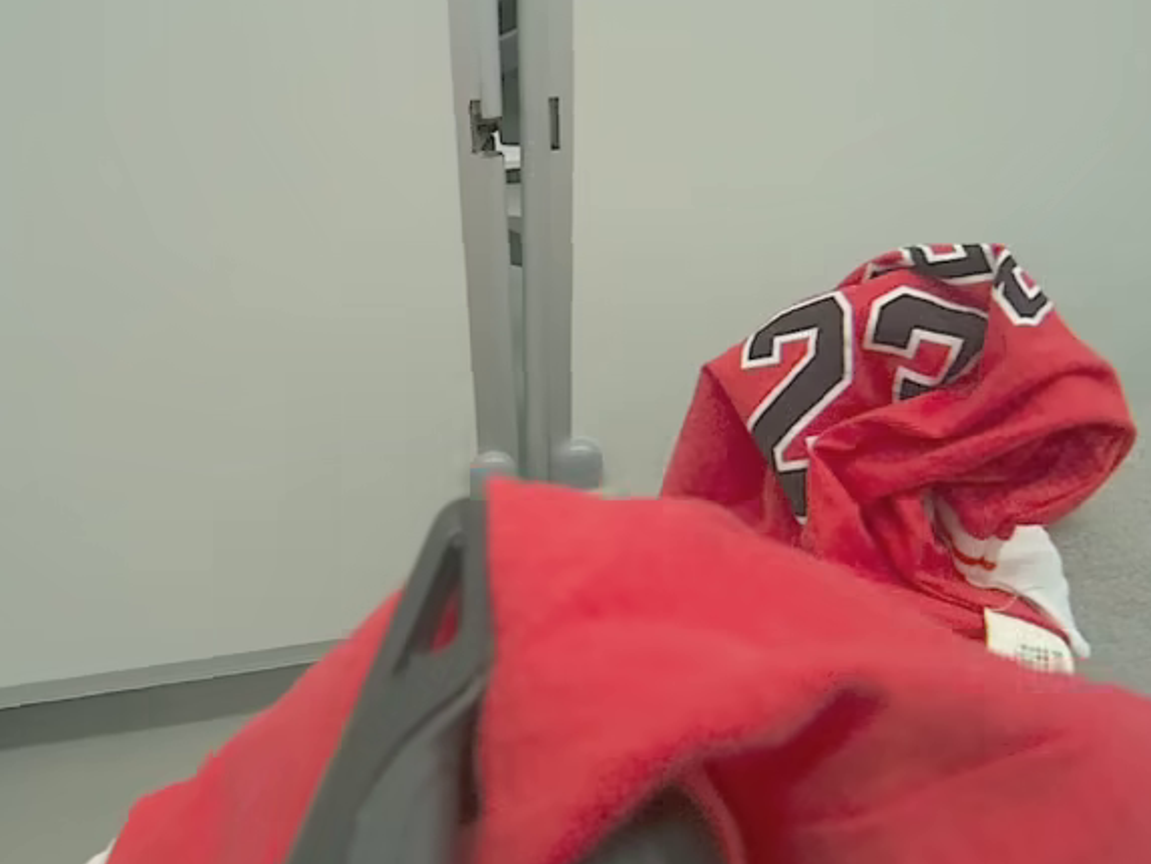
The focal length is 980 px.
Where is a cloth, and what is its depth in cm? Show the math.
Location: (912, 398)
Edges: (755, 332), (1091, 491)
Span in pixels = √((1091 − 755)² + (491 − 332)²) = 372 px
Real span ≈ 11.2 cm
Depth = focal length × real span / span in pixels = 980 × 11.2 / 372 = 29.5 cm
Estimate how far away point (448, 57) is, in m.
0.645
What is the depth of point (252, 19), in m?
0.615
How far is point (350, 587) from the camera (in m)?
0.804
